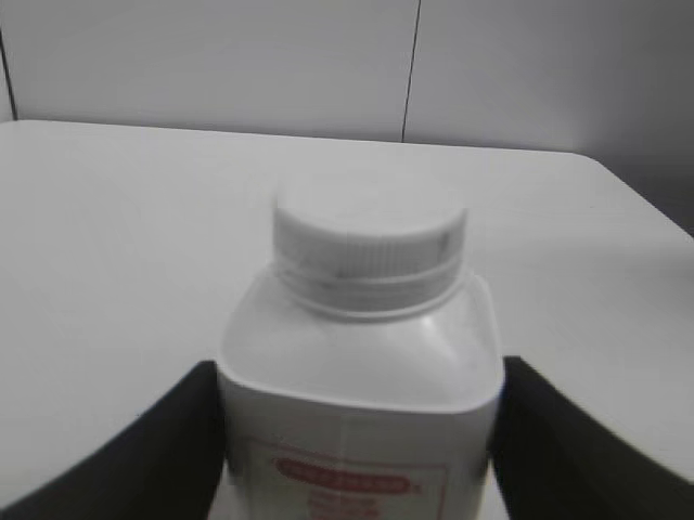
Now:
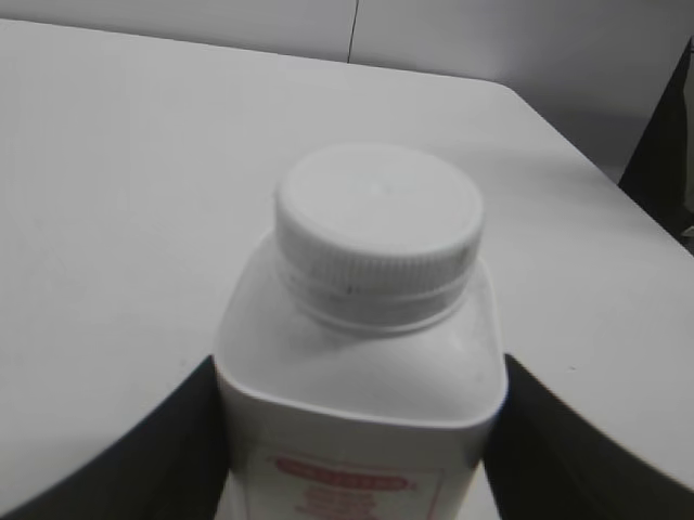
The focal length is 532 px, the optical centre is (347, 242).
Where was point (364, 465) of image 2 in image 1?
moved
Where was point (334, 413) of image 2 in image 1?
moved
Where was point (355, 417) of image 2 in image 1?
moved
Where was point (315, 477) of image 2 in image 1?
moved
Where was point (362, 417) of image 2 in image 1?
moved
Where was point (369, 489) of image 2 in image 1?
moved
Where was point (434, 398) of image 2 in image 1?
moved
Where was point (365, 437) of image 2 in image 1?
moved
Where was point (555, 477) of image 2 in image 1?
on the gripper
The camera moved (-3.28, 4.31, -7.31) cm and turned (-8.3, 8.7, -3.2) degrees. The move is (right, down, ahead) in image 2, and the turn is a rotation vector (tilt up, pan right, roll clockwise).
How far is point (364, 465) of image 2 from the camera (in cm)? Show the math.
In image 1: it moved, so can't triangulate
Depth ~ 9.8 cm
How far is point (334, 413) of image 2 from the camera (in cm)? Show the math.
In image 1: it moved, so can't triangulate
Depth ~ 9.1 cm
